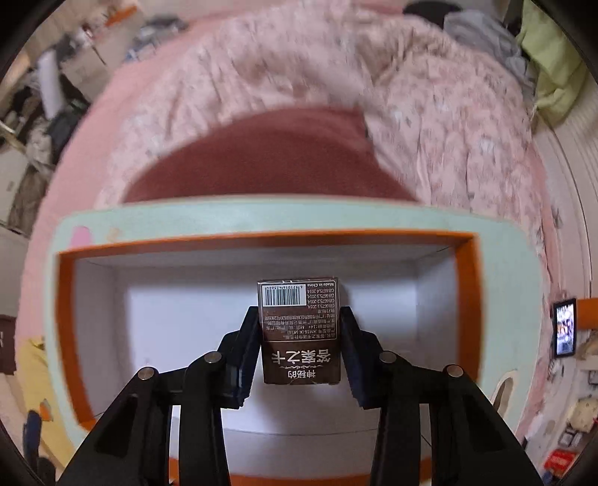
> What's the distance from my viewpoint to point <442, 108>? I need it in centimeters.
Approximately 38.8 cm.
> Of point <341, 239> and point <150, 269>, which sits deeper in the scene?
My answer is point <150, 269>.
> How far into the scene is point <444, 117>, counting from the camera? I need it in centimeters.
It's roughly 38.0 cm from the lens.
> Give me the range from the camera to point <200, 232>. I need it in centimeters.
That's 8.5 cm.
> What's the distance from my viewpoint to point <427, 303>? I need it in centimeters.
Approximately 12.2 cm.
